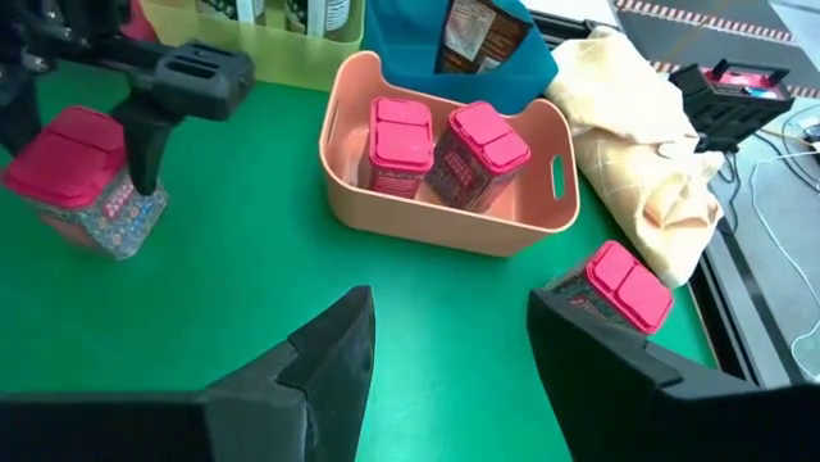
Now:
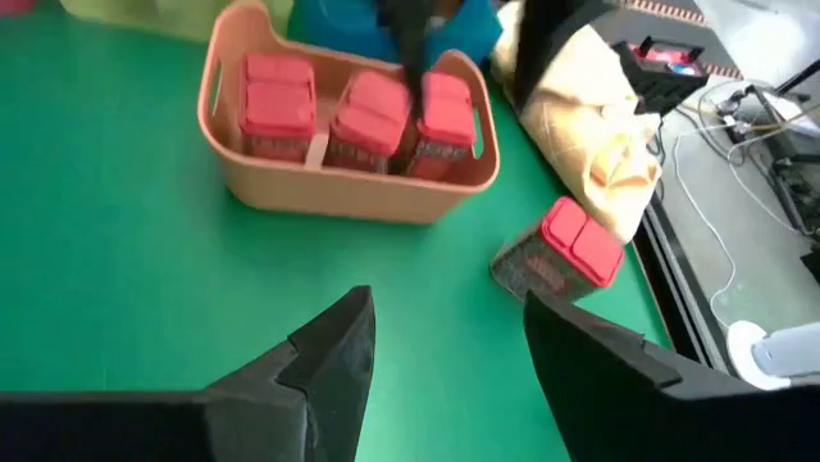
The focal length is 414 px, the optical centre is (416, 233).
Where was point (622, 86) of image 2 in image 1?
[680, 123]
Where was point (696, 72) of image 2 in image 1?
[778, 96]
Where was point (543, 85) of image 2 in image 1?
[596, 123]
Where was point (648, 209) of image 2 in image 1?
[710, 249]
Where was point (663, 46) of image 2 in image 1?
[740, 70]
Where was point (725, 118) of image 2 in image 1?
[814, 144]
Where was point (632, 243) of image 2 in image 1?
[688, 287]
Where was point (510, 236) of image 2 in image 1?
[556, 275]
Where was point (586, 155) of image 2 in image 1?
[640, 194]
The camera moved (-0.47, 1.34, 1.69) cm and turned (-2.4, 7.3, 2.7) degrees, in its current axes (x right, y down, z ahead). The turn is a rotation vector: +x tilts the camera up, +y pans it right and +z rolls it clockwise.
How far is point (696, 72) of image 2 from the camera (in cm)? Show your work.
Same point in image 1: (778, 96)
Lens distortion: small
Corrected for the turn = (778, 96) rotated by (2.4, -7.3, -2.7) degrees = (692, 76)
Disparity in x = 692 − 696 = -4 px, too small to triangulate
Depth by eye ≈ 173.5 cm
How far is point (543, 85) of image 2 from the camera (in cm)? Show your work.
Same point in image 1: (596, 123)
Lens distortion: small
Corrected for the turn = (596, 123) rotated by (2.4, -7.3, -2.7) degrees = (533, 103)
Disparity in y = 103 − 85 = 18 px
Pixels from centre = 103 − 233 = -130 px
Depth = (focal length × move down − pixels from centre × move ahead) ÷ disparity = (414 × 1.34 − (-130) × 1.69) ÷ 18 = (554.76 − (-219.7)) ÷ 18 = 774.46 ÷ 18 = 43.0 cm
